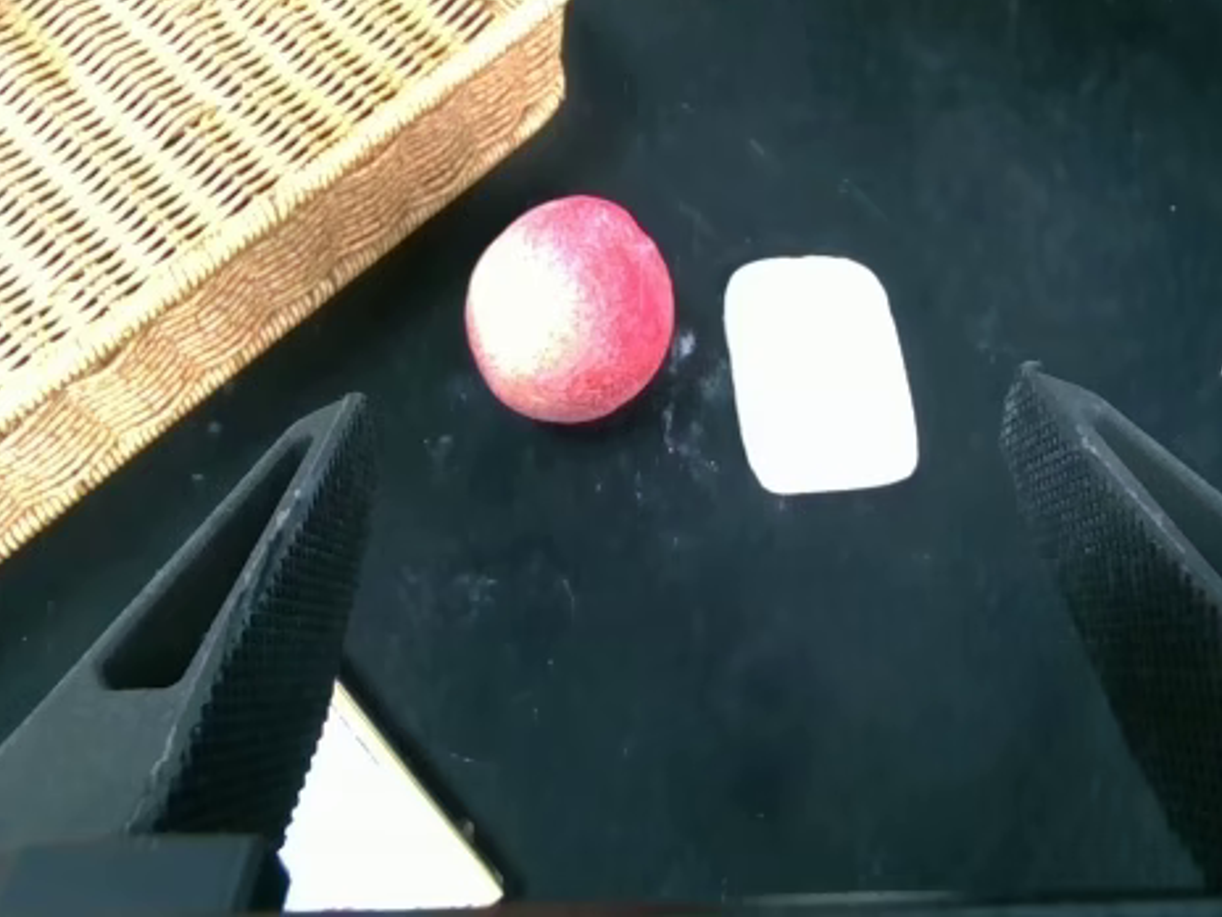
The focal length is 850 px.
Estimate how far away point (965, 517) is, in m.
0.316
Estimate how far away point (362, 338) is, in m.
0.308
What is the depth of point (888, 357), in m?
0.317
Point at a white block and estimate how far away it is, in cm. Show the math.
Position in the image: (828, 420)
Edges: (804, 260), (836, 489)
Apparent size = sqrt((836 - 804)^2 + (489 - 260)^2) = 231 px
Physical size: about 8.9 cm
Depth = focal length * physical size / apparent size = 850 * 8.9 / 231 = 32.7 cm
